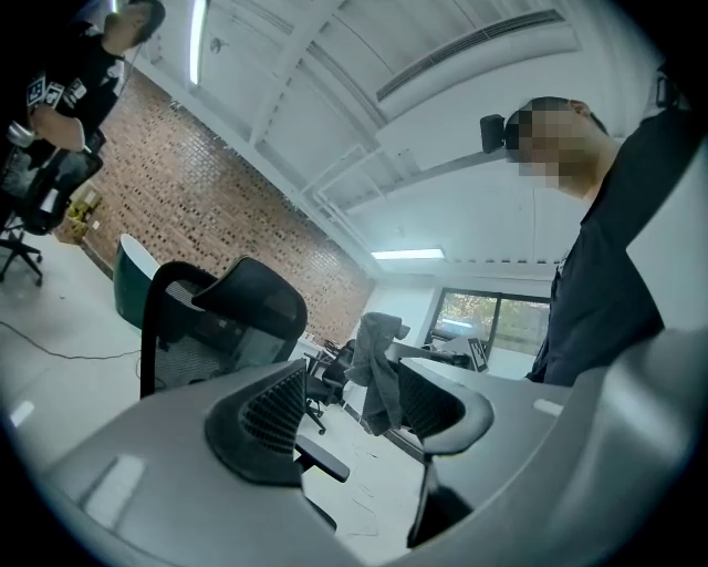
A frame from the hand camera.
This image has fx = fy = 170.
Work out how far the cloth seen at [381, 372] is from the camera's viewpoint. 16.8 cm
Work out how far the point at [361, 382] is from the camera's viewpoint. 18.0 cm
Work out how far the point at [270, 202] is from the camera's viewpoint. 219.0 cm
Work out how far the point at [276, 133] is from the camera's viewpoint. 173.4 cm
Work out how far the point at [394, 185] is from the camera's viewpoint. 177.7 cm
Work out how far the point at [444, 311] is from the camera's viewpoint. 256.8 cm
